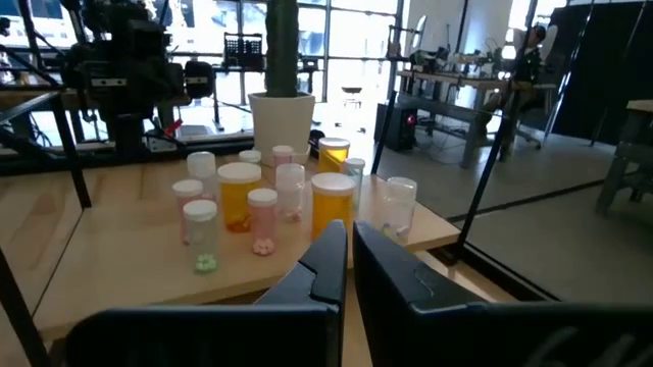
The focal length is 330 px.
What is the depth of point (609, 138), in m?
3.533
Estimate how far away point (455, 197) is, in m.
2.363
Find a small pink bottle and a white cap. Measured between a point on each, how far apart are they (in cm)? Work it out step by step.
Small pink bottle: pixel (261, 197), depth ≈ 32.1 cm
White cap: pixel (332, 184), depth ≈ 32.8 cm
Gap across the image ≈ 6.9 cm
Depth gap = 32.8 − 32.1 = 0.7 cm
Total distance = √(gap across the image² + depth gap²) = √(6.9² + 0.7²) = 6.9 cm
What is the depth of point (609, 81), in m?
3.384
